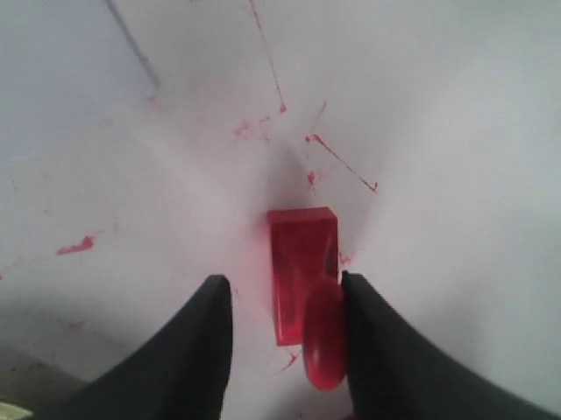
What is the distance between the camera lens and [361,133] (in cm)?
16.4

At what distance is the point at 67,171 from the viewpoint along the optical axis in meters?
0.113

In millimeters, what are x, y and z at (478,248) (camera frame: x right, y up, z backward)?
(97, -28, -212)

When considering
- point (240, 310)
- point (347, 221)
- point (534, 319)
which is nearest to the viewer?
point (240, 310)

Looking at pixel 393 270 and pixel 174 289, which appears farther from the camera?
pixel 393 270

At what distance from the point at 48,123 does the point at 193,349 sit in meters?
0.070

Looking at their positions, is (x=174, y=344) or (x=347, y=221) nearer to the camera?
(x=174, y=344)

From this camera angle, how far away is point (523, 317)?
0.243m

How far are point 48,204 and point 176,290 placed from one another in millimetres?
44

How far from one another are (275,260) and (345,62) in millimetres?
76

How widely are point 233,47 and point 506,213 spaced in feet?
0.542

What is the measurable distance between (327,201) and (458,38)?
0.307ft

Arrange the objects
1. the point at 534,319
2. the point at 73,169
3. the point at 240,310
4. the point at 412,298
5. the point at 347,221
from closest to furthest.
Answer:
the point at 73,169, the point at 240,310, the point at 347,221, the point at 412,298, the point at 534,319

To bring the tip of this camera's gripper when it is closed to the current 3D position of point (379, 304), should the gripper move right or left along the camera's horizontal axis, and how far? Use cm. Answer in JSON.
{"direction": "right", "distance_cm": 2.1}

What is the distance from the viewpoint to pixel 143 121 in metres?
0.122

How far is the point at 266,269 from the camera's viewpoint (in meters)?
0.149

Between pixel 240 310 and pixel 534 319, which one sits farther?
pixel 534 319

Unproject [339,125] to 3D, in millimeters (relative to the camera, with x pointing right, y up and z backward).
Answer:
(22, 24, -158)

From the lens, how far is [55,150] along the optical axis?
111mm

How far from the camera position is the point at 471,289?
213mm

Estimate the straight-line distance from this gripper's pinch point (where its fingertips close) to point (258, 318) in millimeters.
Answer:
34

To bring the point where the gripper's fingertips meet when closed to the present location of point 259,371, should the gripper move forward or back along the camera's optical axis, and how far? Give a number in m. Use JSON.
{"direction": "forward", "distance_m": 0.034}

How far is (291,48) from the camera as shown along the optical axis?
144 mm

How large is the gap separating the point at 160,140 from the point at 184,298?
49 mm

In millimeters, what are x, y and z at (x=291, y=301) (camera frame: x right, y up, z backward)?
(4, -34, -134)

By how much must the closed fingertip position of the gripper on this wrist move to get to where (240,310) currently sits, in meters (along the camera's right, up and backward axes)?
(-0.015, -0.008, -0.026)

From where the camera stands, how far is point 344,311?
10.8 centimetres
